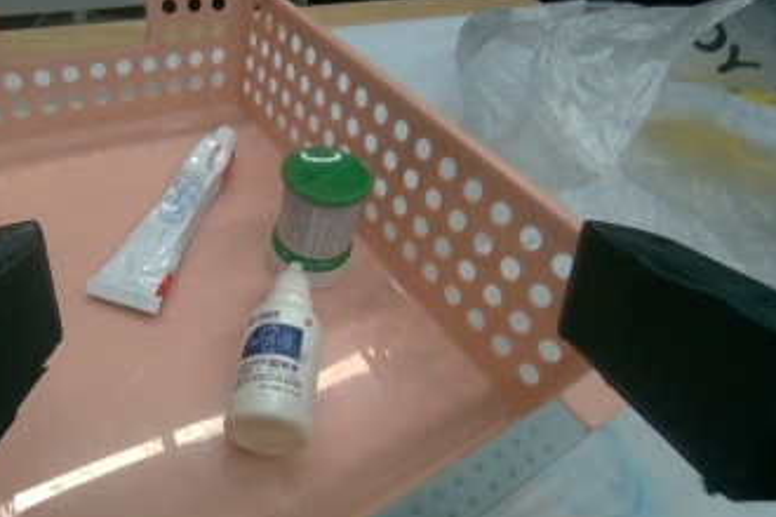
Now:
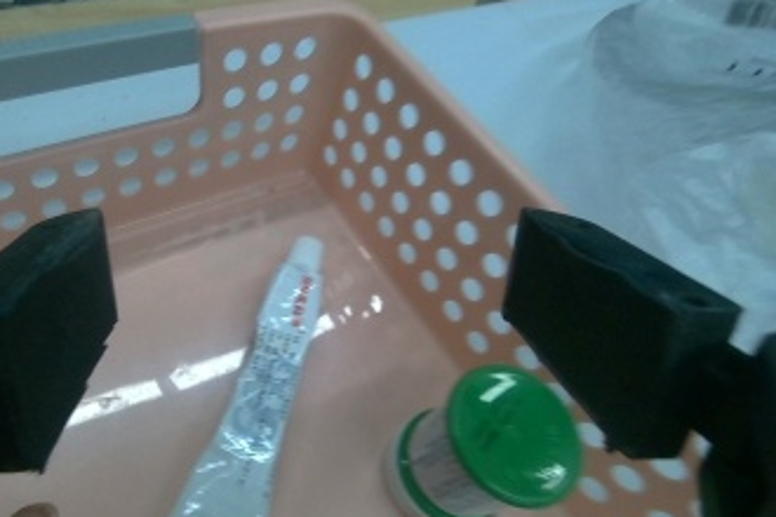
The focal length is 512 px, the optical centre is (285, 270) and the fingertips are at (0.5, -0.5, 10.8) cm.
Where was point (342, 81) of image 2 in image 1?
[247, 27]
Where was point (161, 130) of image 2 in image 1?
[121, 52]
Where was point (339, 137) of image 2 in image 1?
[250, 69]
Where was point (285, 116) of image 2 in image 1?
[212, 55]
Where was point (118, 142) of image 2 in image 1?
[92, 57]
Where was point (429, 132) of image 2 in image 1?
[307, 50]
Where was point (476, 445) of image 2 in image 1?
[300, 178]
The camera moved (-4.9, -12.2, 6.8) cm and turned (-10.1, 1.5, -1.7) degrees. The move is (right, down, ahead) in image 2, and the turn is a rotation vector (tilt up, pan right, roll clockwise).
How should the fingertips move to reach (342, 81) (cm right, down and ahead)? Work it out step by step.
Same point in image 1: (247, 27)
Lens distortion: small
Without the rotation = (247, 27) rotated by (10.1, -1.5, 1.7) degrees = (238, -97)
Shift in y = -97 − 81 = -178 px
Pixels from centre = -97 − 270 = -367 px
Depth = (focal length × move down − pixels from centre × move ahead) ÷ shift = (512 × (-12.2) − (-367) × 6.8) ÷ (-178) = (-6246.4 − (-2495.6)) ÷ (-178) = -3750.8 ÷ (-178) = 21.1 cm
Right of the camera = (x − centre x) × depth ÷ focal length = (342 − 285) × 21.1 ÷ 512 = 2.3 cm
Down from the camera = (y − centre y) × depth ÷ focal length = (81 − 270) × 21.1 ÷ 512 = -7.8 cm
Offset = (right, down, depth) − fingertips = (2.3, -7.8, 21.1) − (0.5, -0.5, 10.8) = (1.8, -7.3, 10.3) cm
Is that point where the fingertips would close? no
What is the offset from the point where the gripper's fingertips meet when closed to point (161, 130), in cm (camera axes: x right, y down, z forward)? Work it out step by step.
Same point in image 1: (121, 52)
Lens distortion: small
Without the rotation = (121, 52) rotated by (10.1, -1.5, 1.7) degrees = (97, -73)
Shift in y = -73 − 130 = -203 px
Pixels from centre = -73 − 270 = -343 px
Depth = (focal length × move down − pixels from centre × move ahead) ÷ shift = (512 × (-12.2) − (-343) × 6.8) ÷ (-203) = (-6246.4 − (-2332.4)) ÷ (-203) = -3914 ÷ (-203) = 19.3 cm
Right of the camera = (x − centre x) × depth ÷ focal length = (161 − 285) × 19.3 ÷ 512 = -4.7 cm
Down from the camera = (y − centre y) × depth ÷ focal length = (130 − 270) × 19.3 ÷ 512 = -5.3 cm
Offset = (right, down, depth) − fingertips = (-4.7, -5.3, 19.3) − (0.5, -0.5, 10.8) = (-5.2, -4.8, 8.5) cm
Is that point where the fingertips would close? no
